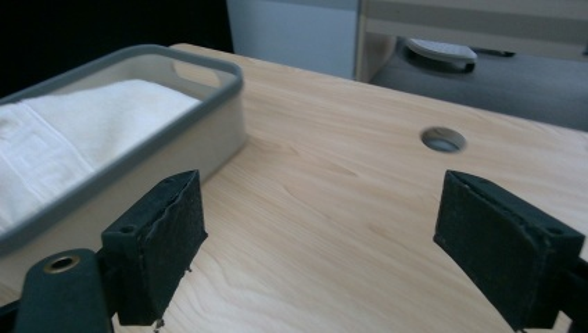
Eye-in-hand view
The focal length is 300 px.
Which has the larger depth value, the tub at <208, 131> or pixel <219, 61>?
My answer is pixel <219, 61>.
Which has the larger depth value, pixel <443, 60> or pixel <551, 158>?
My answer is pixel <443, 60>.
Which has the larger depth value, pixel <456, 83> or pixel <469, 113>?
My answer is pixel <456, 83>.
